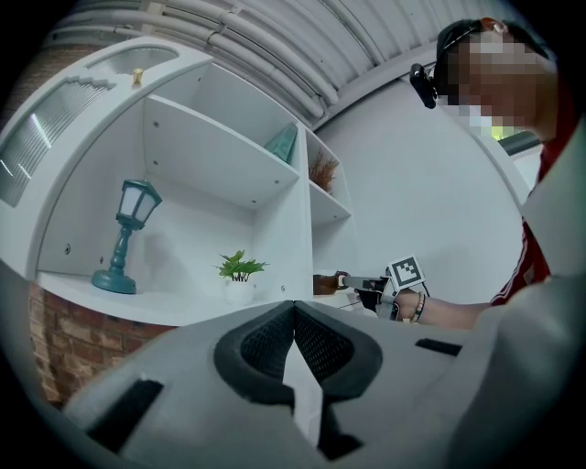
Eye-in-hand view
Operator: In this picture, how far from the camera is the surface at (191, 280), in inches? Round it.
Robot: 12 in
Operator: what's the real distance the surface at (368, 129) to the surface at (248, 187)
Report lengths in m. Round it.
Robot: 1.05 m
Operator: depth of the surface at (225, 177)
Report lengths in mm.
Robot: 339 mm
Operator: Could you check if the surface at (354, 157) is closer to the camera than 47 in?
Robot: yes
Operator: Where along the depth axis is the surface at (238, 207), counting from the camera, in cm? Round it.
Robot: 46 cm
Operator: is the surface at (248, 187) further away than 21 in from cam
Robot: no
